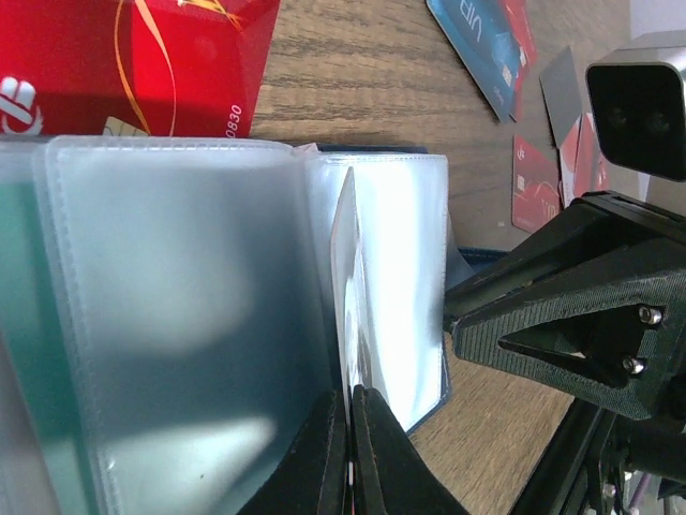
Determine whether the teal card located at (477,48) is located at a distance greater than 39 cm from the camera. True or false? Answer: false
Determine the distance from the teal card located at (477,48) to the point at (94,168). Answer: 19.5 cm
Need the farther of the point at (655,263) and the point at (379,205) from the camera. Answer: the point at (655,263)
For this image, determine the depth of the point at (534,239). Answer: 16.8 cm
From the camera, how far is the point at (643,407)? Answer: 15.1 cm
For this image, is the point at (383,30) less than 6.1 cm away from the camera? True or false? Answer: false
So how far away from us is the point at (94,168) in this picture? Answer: 6.5 cm
